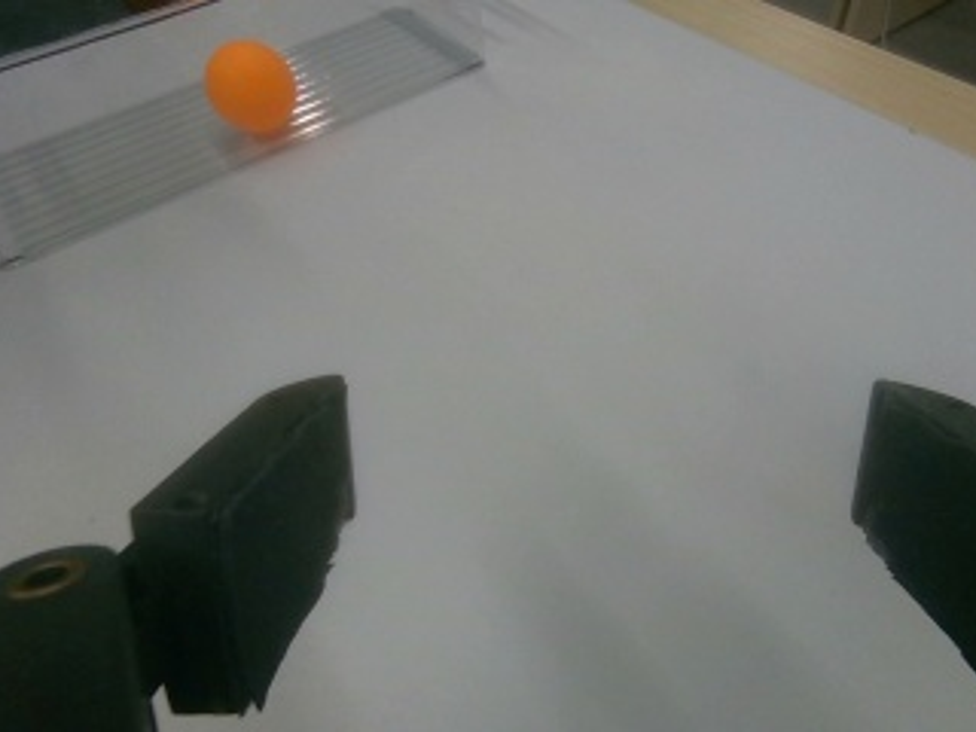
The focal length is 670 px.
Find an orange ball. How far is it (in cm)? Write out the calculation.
Location: (248, 68)
Edge pixels: (205, 86), (294, 86)
Size in the image = 294 − 205 = 89 px
Physical size ≈ 3.9 cm
Depth = focal length × physical size / size in the image = 670 × 3.9 / 89 = 29.4 cm
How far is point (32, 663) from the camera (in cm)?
3.8
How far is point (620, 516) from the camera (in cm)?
19.7
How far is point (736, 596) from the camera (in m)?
0.18
